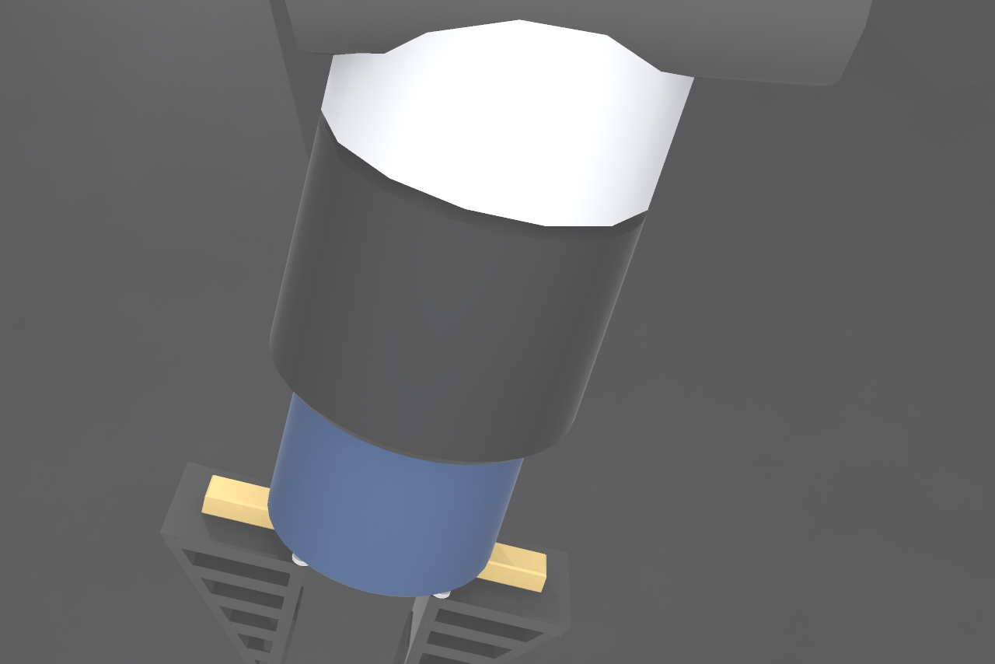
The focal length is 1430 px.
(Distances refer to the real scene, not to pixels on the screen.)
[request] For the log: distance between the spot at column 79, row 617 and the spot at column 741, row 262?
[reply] 0.359 metres
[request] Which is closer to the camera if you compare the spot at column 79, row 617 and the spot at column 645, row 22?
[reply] The spot at column 645, row 22
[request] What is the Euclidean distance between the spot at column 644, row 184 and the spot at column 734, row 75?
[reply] 0.032 metres
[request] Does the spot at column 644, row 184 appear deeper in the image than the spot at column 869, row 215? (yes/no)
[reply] No
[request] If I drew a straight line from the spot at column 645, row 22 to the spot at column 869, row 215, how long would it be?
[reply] 0.506 metres
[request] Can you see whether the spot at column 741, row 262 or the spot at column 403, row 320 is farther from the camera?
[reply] The spot at column 741, row 262
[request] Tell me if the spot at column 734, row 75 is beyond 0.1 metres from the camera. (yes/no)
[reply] Yes
